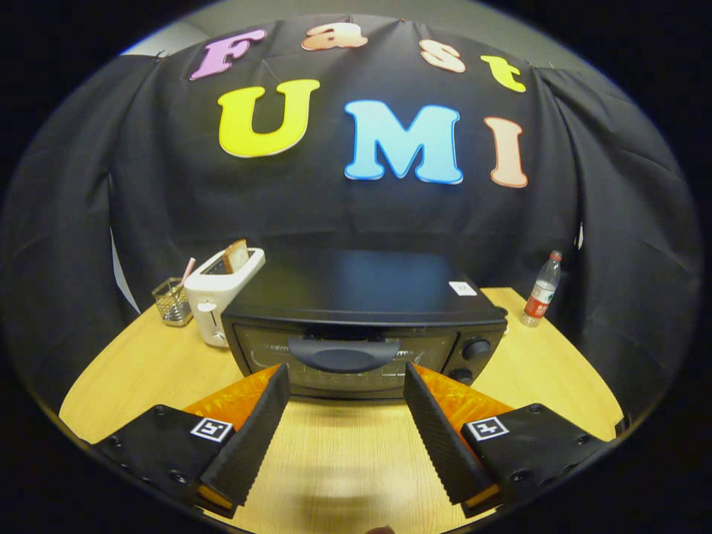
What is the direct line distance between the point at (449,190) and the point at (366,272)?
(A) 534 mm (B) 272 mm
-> (A) 534 mm
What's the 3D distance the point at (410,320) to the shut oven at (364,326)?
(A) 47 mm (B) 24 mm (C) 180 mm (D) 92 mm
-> (A) 47 mm
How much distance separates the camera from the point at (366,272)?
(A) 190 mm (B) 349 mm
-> (B) 349 mm
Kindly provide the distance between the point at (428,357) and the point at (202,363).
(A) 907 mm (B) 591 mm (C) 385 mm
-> (C) 385 mm
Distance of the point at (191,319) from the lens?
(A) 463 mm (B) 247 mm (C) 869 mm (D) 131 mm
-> (A) 463 mm
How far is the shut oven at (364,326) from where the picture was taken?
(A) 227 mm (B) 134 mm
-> (A) 227 mm
